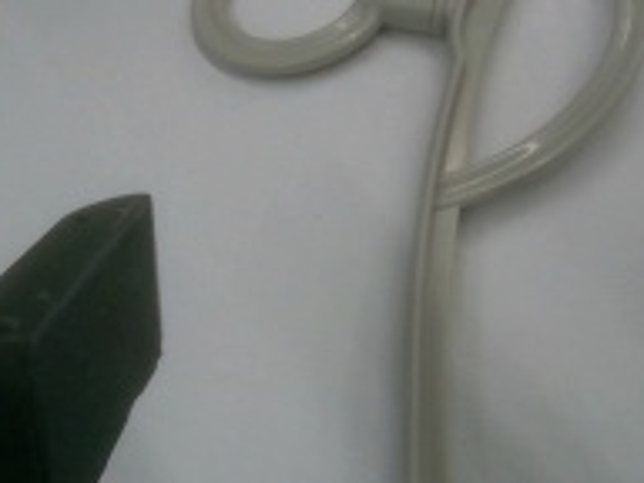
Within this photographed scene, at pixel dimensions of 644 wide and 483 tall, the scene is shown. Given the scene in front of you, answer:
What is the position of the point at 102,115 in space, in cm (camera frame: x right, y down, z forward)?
(-6.4, -3.7, 21.3)

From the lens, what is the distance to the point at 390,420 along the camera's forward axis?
0.529 ft

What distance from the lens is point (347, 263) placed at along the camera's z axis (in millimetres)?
180

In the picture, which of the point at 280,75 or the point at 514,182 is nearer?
the point at 514,182

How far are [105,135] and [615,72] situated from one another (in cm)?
14.2

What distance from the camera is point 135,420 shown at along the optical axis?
0.557 ft

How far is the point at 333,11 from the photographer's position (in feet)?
0.716

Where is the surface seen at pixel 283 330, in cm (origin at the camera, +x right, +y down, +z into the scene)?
(-0.9, 2.1, 17.4)

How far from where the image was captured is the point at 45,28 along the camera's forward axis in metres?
0.233

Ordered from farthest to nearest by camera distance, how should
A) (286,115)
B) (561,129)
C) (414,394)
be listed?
(286,115) → (561,129) → (414,394)

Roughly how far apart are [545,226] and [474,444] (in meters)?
0.055

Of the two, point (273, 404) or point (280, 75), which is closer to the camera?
point (273, 404)

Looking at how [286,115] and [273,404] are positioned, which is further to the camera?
[286,115]

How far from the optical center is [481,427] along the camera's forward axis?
15.7cm

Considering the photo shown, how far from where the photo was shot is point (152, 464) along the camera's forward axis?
0.541ft

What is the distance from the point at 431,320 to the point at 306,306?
30 millimetres

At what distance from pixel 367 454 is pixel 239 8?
140mm

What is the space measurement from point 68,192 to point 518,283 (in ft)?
0.399

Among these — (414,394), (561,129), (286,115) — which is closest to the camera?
(414,394)

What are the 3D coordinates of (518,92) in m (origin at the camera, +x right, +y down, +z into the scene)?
(0.054, -0.041, 0.195)

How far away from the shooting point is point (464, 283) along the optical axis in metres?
0.173

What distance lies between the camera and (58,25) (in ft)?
0.763

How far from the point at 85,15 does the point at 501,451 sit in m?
0.181
